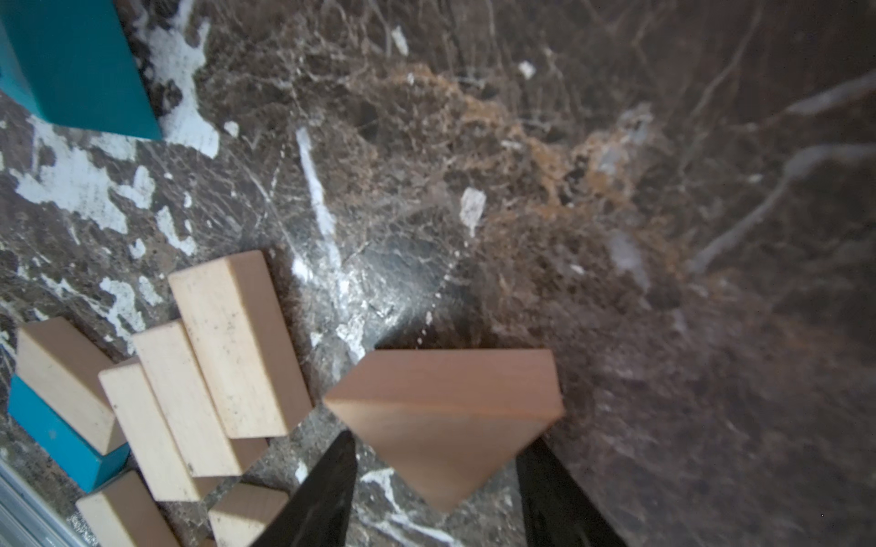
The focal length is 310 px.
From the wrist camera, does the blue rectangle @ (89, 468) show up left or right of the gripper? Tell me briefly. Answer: Left for the blue rectangle @ (89, 468).
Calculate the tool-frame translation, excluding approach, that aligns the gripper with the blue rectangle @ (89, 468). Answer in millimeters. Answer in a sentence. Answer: To line the gripper up with the blue rectangle @ (89, 468) in its own frame, it should move 167 mm left and 55 mm down.
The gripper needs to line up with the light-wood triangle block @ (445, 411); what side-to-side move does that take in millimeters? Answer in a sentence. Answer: It comes to 2 mm right.
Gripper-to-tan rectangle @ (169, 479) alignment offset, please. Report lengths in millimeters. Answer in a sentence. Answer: You'd go 114 mm left and 43 mm down.
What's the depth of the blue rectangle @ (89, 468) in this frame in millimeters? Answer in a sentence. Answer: The blue rectangle @ (89, 468) sits about 147 mm away.
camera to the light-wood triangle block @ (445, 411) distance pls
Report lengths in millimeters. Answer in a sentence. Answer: The depth is 69 mm.
